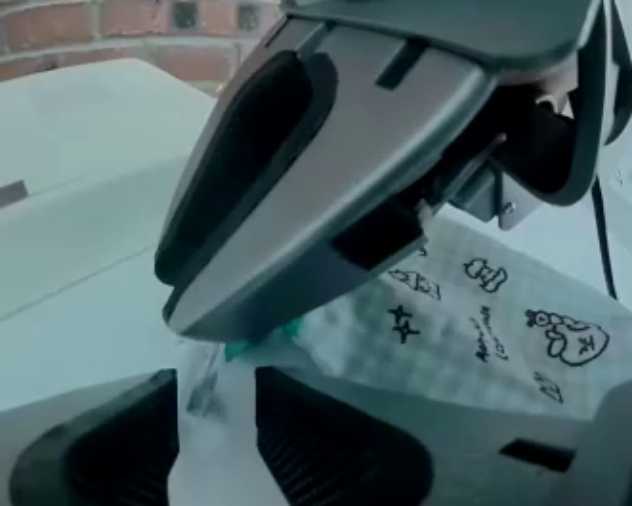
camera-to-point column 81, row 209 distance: 10 centimeters
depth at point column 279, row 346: 13 centimeters
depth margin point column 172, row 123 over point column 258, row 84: 4 centimeters
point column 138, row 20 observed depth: 23 centimeters
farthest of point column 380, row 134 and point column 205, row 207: point column 205, row 207
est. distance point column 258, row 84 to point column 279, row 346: 12 centimeters
